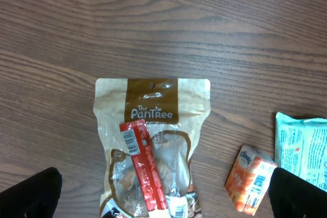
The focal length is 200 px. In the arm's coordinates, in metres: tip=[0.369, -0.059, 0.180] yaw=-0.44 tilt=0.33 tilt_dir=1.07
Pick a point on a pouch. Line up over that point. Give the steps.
Pouch: at (152, 103)
Where the gripper would land: (158, 119)
Offset right in the picture ≈ -0.008 m
Offset up in the picture ≈ 0.019 m
Picture right, in the arm's axes = (cos(yaw), sin(yaw)) = (cos(-0.44), sin(-0.44)) = (0.905, -0.426)
Picture up, in the arm's axes = (-sin(yaw), cos(yaw)) = (0.426, 0.905)
Move = offset right × picture right + offset up × picture up = -0.008 × (0.905, -0.426) + 0.019 × (0.426, 0.905) = (0.001, 0.021) m
Goal = tip + move = (0.369, -0.059) + (0.001, 0.021) = (0.370, -0.038) m
Distance to move = √(0.001² + 0.021²) = 0.021 m
Lined up to begin with (within 0.02 m)? 0.021 ≥ 0.02, so no
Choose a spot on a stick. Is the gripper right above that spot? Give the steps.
Stick: at (143, 163)
Where the gripper would land: (158, 119)
Offset right in the picture ≈ -0.020 m
Offset up in the picture ≈ -0.057 m
Picture right, in the arm's axes = (cos(yaw), sin(yaw)) = (cos(-0.44), sin(-0.44)) = (0.905, -0.426)
Picture up, in the arm's axes = (-sin(yaw), cos(yaw)) = (0.426, 0.905)
Move = offset right × picture right + offset up × picture up = -0.020 × (0.905, -0.426) + (-0.057) × (0.426, 0.905) = (-0.042, -0.043) m
Goal = tip + move = (0.369, -0.059) + (-0.042, -0.043) = (0.327, -0.102) m
Distance to move = √((-0.042)² + (-0.043)²) = 0.060 m
Lined up (within 0.02 m)? 0.060 ≥ 0.02, so no
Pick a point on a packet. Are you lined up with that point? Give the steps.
Packet: at (304, 151)
Where the gripper would land: (158, 119)
Offset right in the picture ≈ 0.197 m
Offset up in the picture ≈ -0.044 m
Picture right, in the arm's axes = (cos(yaw), sin(yaw)) = (cos(-0.44), sin(-0.44)) = (0.905, -0.426)
Picture up, in the arm's axes = (-sin(yaw), cos(yaw)) = (0.426, 0.905)
Move = offset right × picture right + offset up × picture up = 0.197 × (0.905, -0.426) + (-0.044) × (0.426, 0.905) = (0.160, -0.124) m
Goal = tip + move = (0.369, -0.059) + (0.160, -0.124) = (0.529, -0.183) m
Distance to move = √(0.160² + (-0.124)²) = 0.202 m
Lined up (within 0.02 m)? 0.202 ≥ 0.02, so no
